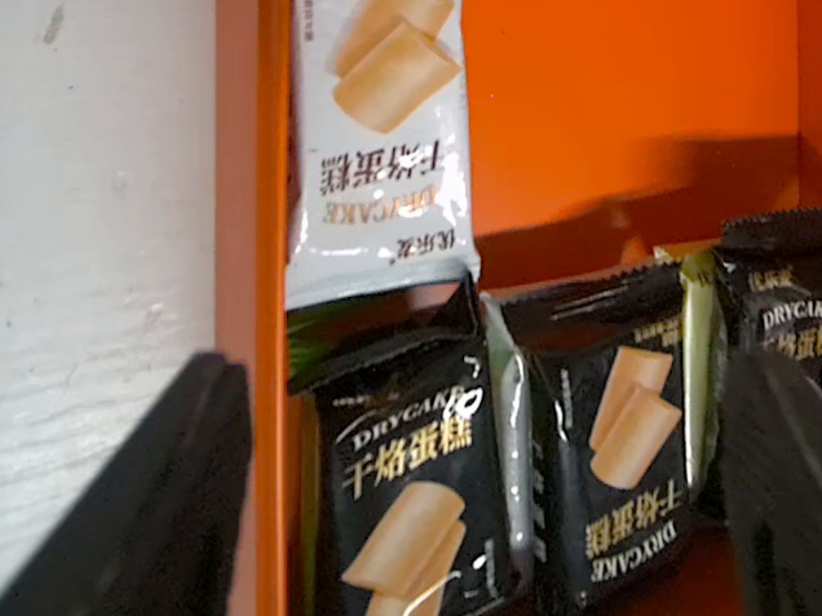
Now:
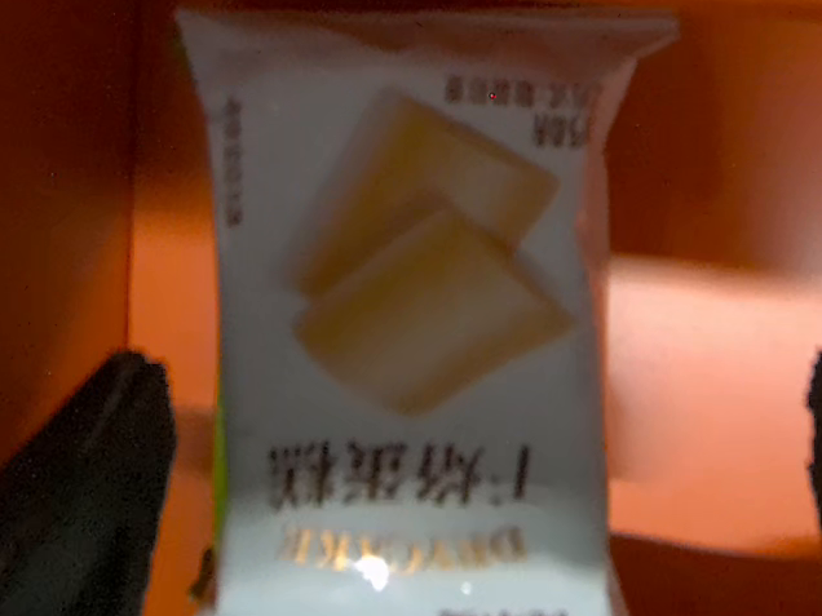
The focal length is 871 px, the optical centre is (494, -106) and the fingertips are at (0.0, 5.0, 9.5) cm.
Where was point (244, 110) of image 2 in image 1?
out of view
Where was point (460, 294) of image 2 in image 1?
[409, 65]
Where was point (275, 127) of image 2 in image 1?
out of view
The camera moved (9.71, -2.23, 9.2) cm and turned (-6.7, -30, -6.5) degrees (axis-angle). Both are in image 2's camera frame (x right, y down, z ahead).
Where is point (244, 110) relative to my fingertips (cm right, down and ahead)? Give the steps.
In image 1: out of view, so can't triangulate
Depth by eye ≈ 9.0 cm
Right of the camera = (x − centre x) × depth ÷ focal length = (244 − 494) × 9.0 ÷ 871 = -2.6 cm
Down from the camera = (y − centre y) × depth ÷ focal length = (110 − (-106)) × 9.0 ÷ 871 = 2.2 cm
From the fingertips = (right, down, depth) − fingertips = (-2.6, 2.2, 9.0) − (0.0, 5.0, 9.5) = (-2.6, -2.8, -0.5) cm
If I closed now, would that point be between the fingertips? no
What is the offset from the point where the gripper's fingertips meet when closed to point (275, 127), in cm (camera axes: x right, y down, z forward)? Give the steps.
In image 1: out of view, so can't triangulate
Depth by eye ≈ 9.0 cm
Right of the camera = (x − centre x) × depth ÷ focal length = (275 − 494) × 9.0 ÷ 871 = -2.3 cm
Down from the camera = (y − centre y) × depth ÷ focal length = (127 − (-106)) × 9.0 ÷ 871 = 2.4 cm
From the fingertips = (right, down, depth) − fingertips = (-2.3, 2.4, 9.0) − (0.0, 5.0, 9.5) = (-2.3, -2.6, -0.5) cm
If I closed now, would that point be between the fingertips? no
